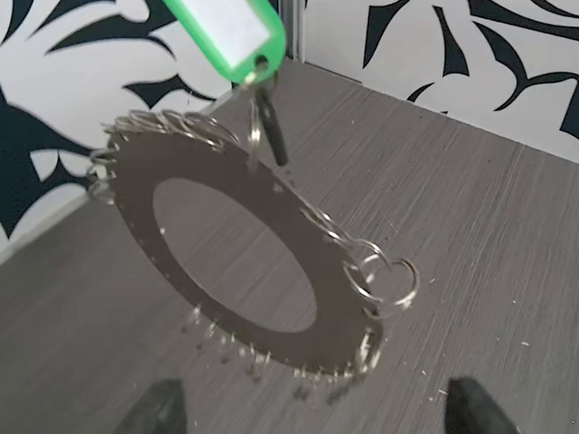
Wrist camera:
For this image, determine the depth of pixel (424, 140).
approx. 66.6 centimeters

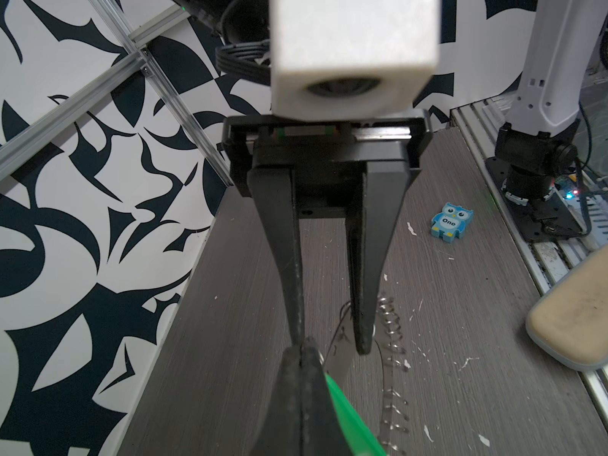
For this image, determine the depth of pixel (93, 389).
approx. 47.9 centimeters

